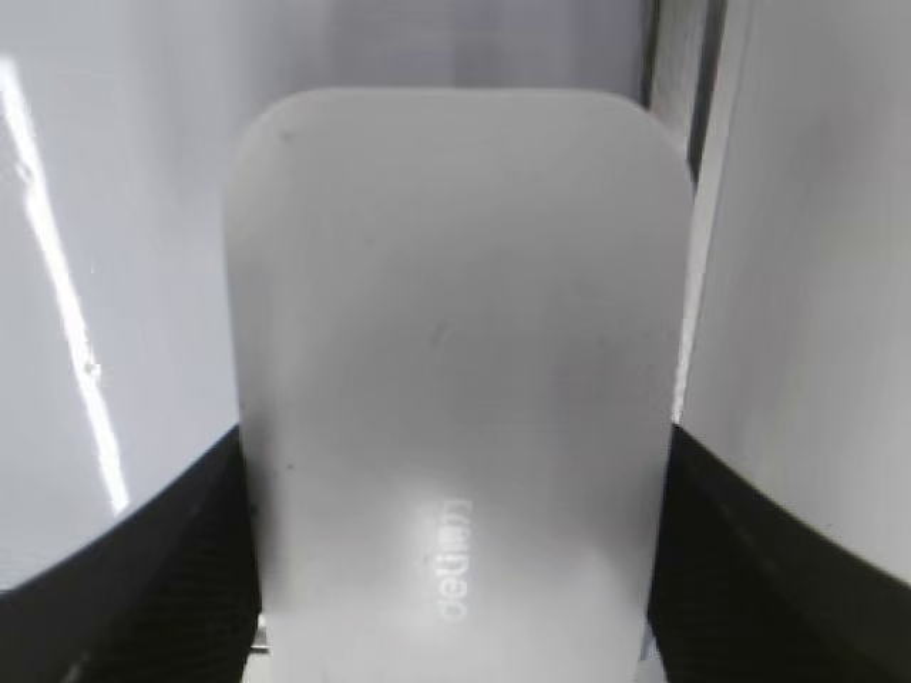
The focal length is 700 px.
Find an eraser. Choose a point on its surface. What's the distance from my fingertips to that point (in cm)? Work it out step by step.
Where the fingertips would meet: pixel (452, 462), depth ≈ 12.1 cm
Eraser: pixel (453, 384), depth ≈ 9.8 cm
Ahead = object depth - fingertip depth = 9.8 - 12.1 = -2.3 cm
Right of the fingertips ≈ 0.0 cm
Down from the fingertips ≈ -1.6 cm
Distance = sqrt(ahead^2 + right^2 + down^2) = sqrt((-2.3)^2 + 0.0^2 + (-1.6)^2) = 2.8 cm
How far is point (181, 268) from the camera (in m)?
0.175
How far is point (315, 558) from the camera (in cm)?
10.8
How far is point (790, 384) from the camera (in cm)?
18.9
